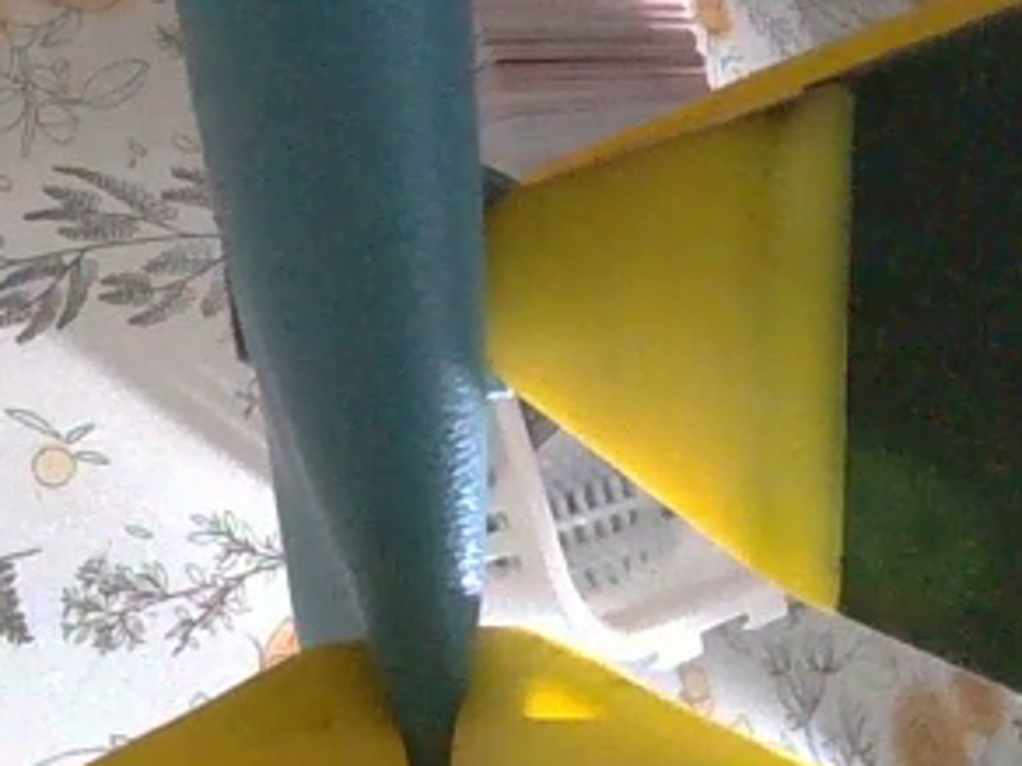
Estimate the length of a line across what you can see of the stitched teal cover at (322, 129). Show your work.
Real span ≈ 1.6 cm
Opposite edges: (203, 141), (475, 114)
Apparent span = √((475 − 203)² + (141 − 114)²) = 273 px
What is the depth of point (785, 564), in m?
0.093
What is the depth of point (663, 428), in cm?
9.9
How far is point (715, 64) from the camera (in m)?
0.467
